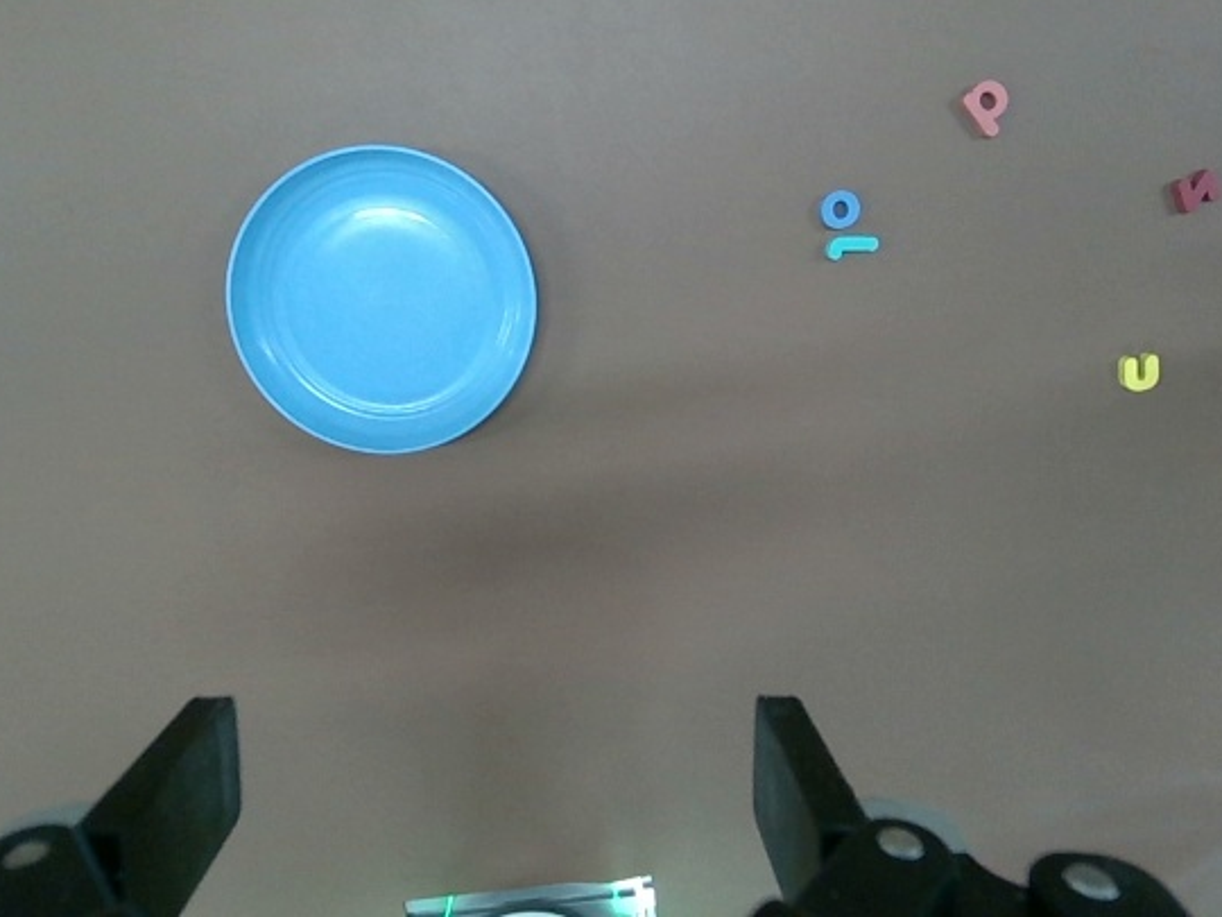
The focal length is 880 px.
Do you know how wide the round mid-blue shallow plate is? In mm, please.
196 millimeters
Camera-to-round mid-blue shallow plate range? In mm, please.
573 millimeters
